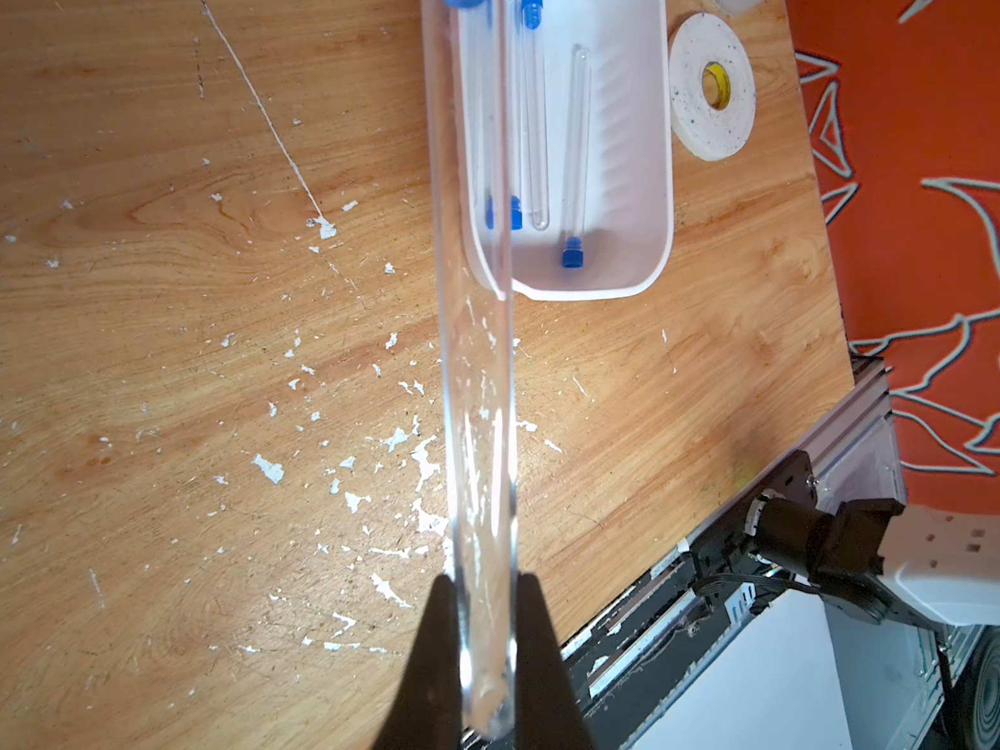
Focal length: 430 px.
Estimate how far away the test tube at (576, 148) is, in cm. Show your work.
Actual size ≈ 16.6 cm
Edges: (571, 268), (581, 46)
Size in the image = √((581 - 571)² + (268 - 46)²) = 222 px
Distance = focal length × actual size / size in the image = 430 × 16.6 / 222 = 32.2 cm
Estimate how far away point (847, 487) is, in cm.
54.7
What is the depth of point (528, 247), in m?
0.323
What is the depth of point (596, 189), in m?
0.351
